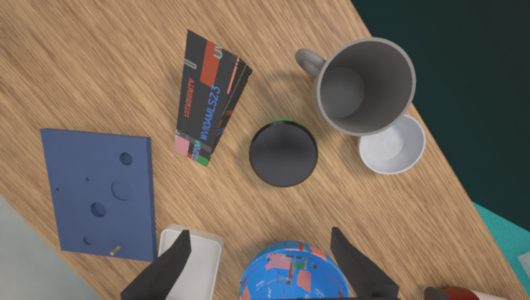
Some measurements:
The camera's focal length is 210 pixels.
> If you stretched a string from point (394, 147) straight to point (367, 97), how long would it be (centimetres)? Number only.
7.5
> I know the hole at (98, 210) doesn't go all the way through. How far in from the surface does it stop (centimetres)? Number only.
0.9
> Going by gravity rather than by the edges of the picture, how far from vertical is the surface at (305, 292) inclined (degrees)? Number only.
40
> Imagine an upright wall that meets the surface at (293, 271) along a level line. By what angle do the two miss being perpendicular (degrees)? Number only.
0
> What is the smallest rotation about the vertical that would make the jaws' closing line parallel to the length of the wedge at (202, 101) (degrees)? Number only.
62
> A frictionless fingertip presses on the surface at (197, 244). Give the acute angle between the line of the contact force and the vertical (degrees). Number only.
0
